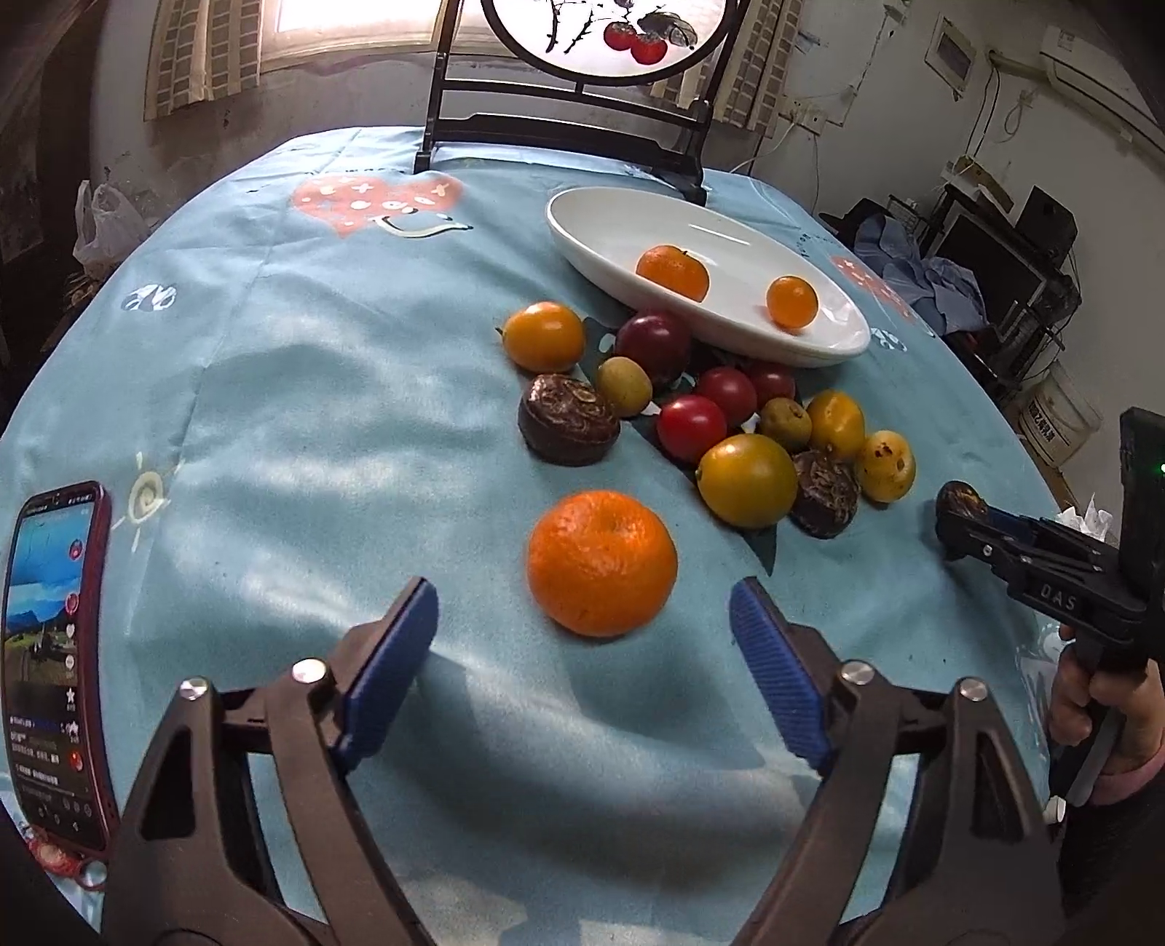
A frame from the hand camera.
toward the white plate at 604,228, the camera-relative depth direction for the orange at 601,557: farther
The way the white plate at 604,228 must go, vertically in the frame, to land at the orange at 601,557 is down.
